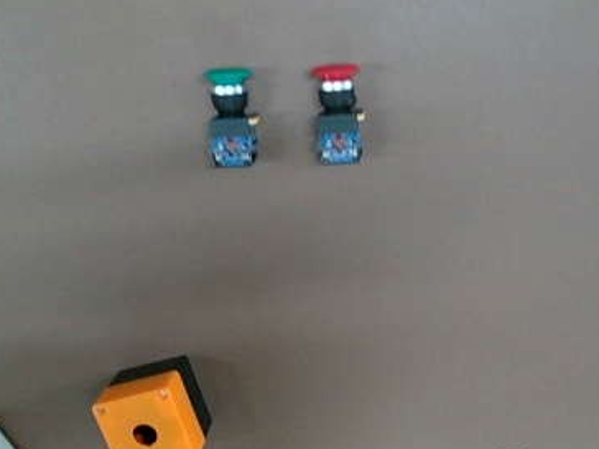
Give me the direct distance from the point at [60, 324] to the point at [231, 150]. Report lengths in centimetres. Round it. 24 cm
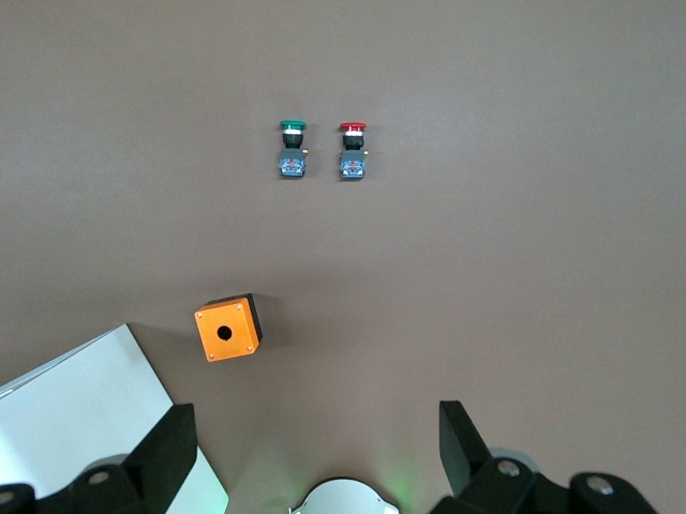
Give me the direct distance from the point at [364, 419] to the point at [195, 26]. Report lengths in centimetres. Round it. 66 cm
